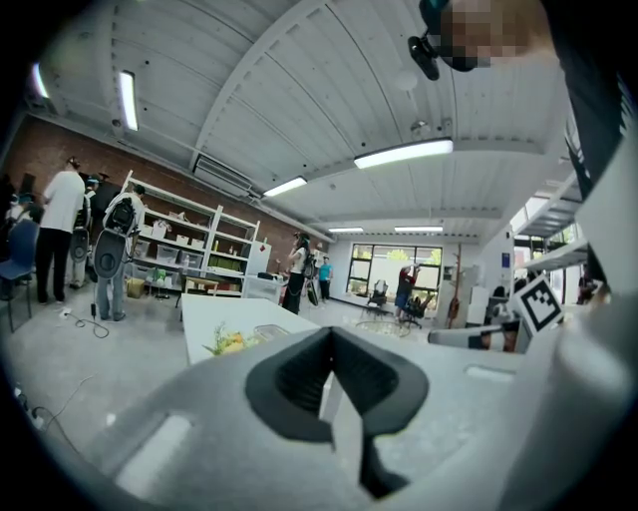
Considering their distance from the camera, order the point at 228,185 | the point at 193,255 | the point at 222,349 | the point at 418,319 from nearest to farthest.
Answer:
the point at 222,349, the point at 193,255, the point at 228,185, the point at 418,319

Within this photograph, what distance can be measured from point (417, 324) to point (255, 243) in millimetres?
4589

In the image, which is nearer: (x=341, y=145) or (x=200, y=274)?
(x=341, y=145)

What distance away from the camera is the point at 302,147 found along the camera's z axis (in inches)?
81.57

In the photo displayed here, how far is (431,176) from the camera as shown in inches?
79.91

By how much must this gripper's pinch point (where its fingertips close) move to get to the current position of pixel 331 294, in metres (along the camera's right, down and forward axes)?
(0.325, 1.416, 5.247)

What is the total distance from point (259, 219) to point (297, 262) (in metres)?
2.472

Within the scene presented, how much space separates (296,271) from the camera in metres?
2.336

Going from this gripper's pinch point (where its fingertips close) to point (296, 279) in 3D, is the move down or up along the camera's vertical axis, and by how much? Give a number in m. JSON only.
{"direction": "down", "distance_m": 0.340}

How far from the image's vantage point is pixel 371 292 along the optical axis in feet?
16.347

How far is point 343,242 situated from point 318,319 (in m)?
3.124

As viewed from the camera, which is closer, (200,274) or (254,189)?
(200,274)

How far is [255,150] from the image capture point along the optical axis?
2.205 metres

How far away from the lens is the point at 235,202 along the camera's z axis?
11.522ft

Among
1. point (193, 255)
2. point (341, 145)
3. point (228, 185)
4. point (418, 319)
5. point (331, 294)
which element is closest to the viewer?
point (341, 145)

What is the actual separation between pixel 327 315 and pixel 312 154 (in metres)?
3.445

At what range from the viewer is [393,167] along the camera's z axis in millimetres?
2122

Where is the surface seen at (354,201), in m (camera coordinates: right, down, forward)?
(0.772, -1.289, 3.467)

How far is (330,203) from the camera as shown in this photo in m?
3.777

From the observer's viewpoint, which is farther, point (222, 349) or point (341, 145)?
point (341, 145)

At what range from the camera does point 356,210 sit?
3899mm

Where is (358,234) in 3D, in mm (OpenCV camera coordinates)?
(1362, -777, 5564)

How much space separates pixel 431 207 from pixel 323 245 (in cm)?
378.6

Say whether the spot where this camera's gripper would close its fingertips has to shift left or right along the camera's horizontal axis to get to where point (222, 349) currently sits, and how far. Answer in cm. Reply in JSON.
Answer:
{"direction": "left", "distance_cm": 24.0}

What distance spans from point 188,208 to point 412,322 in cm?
609.8

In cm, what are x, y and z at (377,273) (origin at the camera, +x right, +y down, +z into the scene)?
(190.4, 67.2, 501.5)

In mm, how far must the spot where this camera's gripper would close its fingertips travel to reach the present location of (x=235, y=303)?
927
